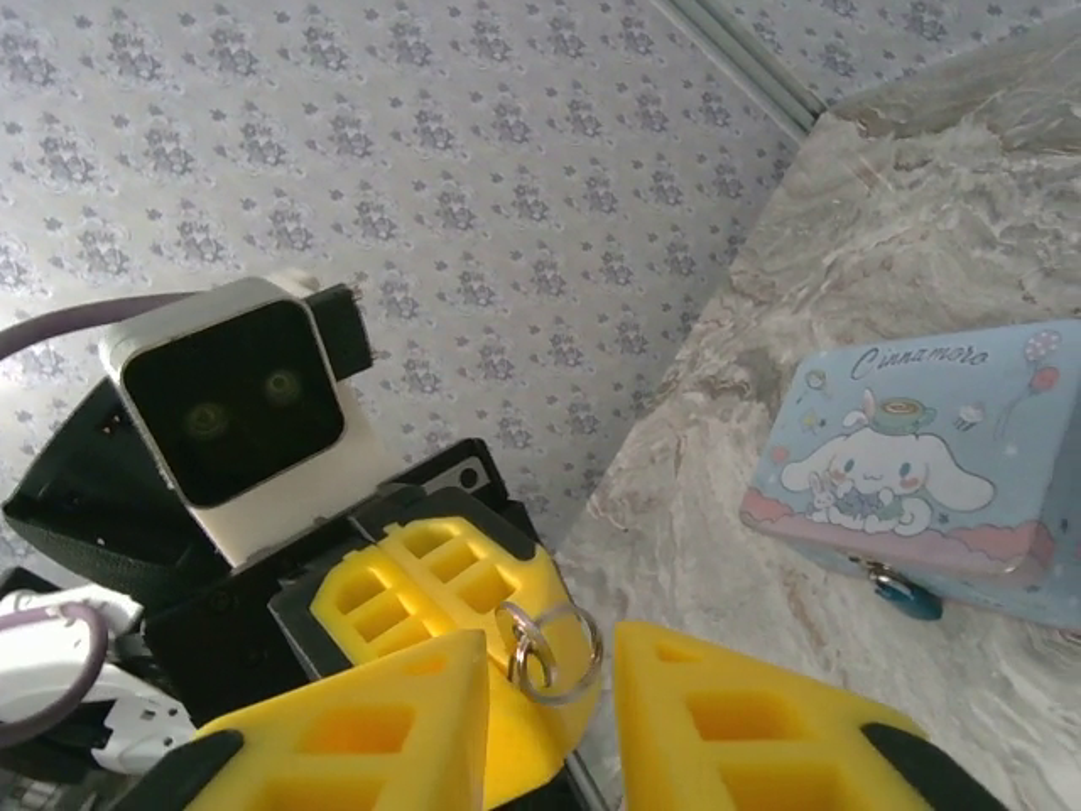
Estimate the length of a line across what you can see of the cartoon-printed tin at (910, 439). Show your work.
True size ≈ 15.4 cm
Edge pixels: (910, 338), (910, 615)
Apparent size = 615 - 338 = 277 px
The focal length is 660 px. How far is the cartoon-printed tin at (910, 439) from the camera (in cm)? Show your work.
Distance from the camera = focal length · true size / apparent size = 660 · 15.4 / 277 = 36.7 cm
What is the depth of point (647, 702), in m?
0.07
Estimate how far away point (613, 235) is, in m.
0.79
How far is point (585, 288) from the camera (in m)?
0.79
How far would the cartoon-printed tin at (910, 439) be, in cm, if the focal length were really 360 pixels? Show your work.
Distance from the camera = focal length · true size / apparent size = 360 · 15.4 / 277 = 20.0 cm
